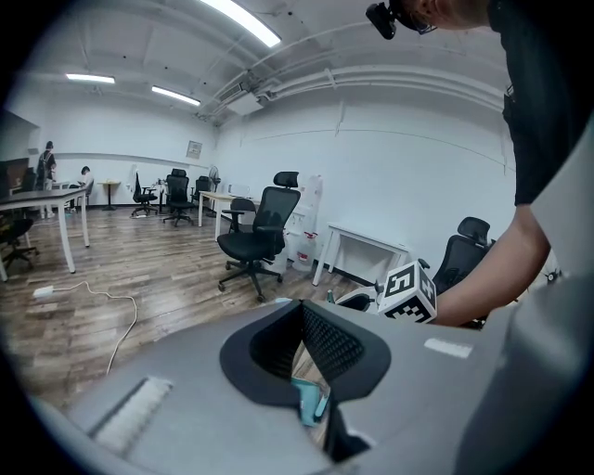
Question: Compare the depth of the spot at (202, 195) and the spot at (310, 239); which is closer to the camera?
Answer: spot at (310, 239)

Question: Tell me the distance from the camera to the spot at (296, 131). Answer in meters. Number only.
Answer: 2.17

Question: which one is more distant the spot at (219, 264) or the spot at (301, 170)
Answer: spot at (301, 170)

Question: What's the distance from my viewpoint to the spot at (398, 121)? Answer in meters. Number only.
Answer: 1.32

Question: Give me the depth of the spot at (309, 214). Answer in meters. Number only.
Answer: 1.98

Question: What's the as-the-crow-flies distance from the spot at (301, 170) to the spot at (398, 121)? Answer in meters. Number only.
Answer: 1.63

